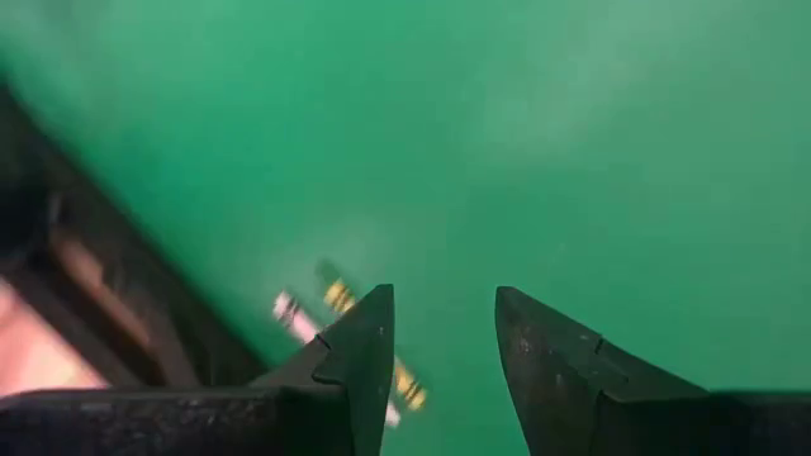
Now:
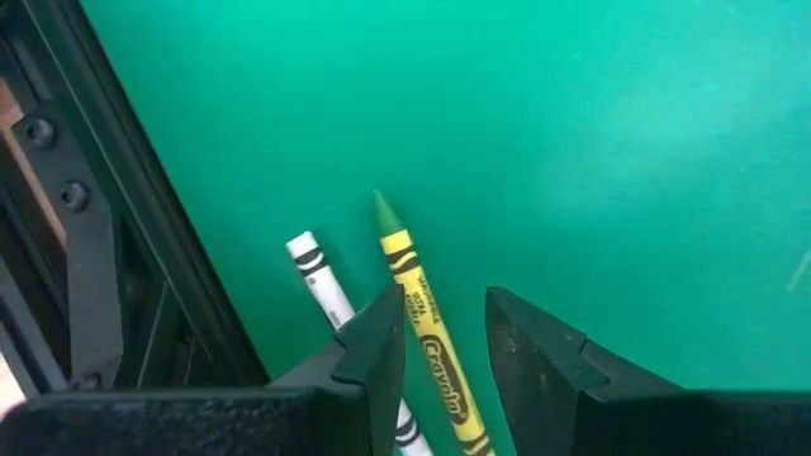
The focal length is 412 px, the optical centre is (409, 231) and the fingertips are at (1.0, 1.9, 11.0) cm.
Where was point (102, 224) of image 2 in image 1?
[164, 323]
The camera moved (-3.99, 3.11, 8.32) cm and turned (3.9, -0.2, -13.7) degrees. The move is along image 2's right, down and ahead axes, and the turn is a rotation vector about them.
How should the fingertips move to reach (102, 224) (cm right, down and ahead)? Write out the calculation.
Same point in image 1: (164, 323)
Lens distortion: small
Without the rotation = (164, 323) rotated by (-3.9, 0.2, 13.7) degrees = (145, 291)
Parallax in y = 291 - 224 = 67 px
Pixels from centre = 291 - 231 = 60 px
Depth = (focal length × move down - pixels from centre × move ahead) / parallax = (412 × 3.11 - 60 × 8.32) / 67 = (1281.32 - 499.2) / 67 = 782.12 / 67 = 11.7 cm
Right of the camera = (x - centre x) × depth / focal length = (102 - 409) × 11.7 / 412 = -8.7 cm
Down from the camera = (y - centre y) × depth / focal length = (224 - 231) × 11.7 / 412 = -0.2 cm
From the fingertips = (right, down, depth) - fingertips = (-8.7, -0.2, 11.7) - (1.0, 1.9, 11.0) = (-9.7, -2.1, 0.7) cm
Would the fingertips close on that exact spot? no
